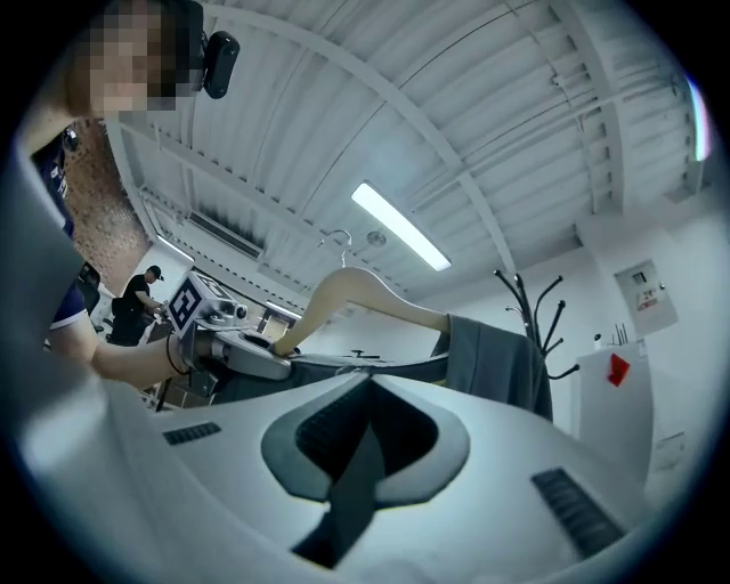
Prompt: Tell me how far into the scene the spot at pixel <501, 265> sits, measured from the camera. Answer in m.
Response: Around 1.808 metres

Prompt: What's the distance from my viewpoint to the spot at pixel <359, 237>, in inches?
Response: Around 81.7 inches

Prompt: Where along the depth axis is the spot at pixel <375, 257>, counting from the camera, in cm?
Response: Around 231.4 centimetres

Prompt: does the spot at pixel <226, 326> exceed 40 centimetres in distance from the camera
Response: No

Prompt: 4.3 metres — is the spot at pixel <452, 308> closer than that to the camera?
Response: Yes

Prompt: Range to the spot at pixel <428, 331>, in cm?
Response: Around 223.1 centimetres

